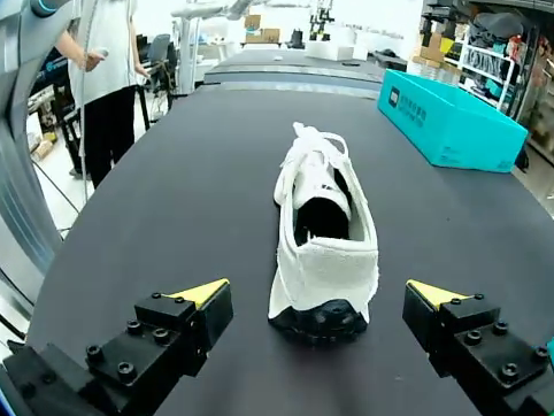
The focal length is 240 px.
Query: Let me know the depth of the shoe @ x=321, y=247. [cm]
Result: Close to 14.2 cm.
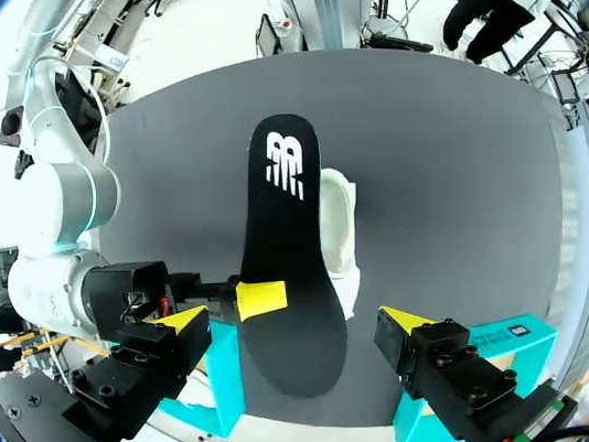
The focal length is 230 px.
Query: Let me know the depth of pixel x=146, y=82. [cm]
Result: Close to 154.7 cm.
